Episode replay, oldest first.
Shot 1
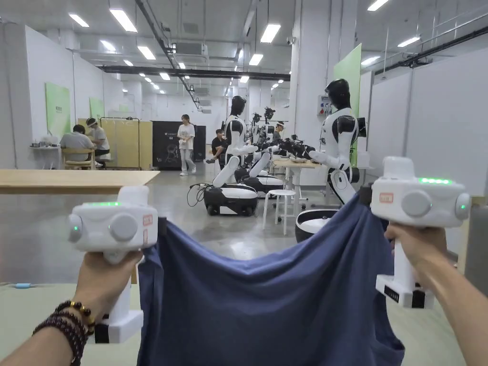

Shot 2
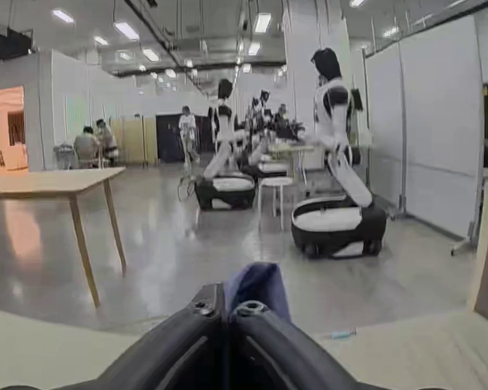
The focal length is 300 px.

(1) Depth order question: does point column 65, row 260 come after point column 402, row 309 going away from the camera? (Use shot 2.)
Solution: Yes.
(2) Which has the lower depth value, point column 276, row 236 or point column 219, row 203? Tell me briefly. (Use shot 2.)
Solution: It looks like point column 276, row 236 is nearer.
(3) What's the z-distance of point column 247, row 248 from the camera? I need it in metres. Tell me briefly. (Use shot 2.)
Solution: I'd estimate 2.51 metres.
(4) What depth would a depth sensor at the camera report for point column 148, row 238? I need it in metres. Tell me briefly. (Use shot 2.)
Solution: I'd say 2.82 metres.
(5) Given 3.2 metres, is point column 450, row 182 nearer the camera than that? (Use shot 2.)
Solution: Yes.
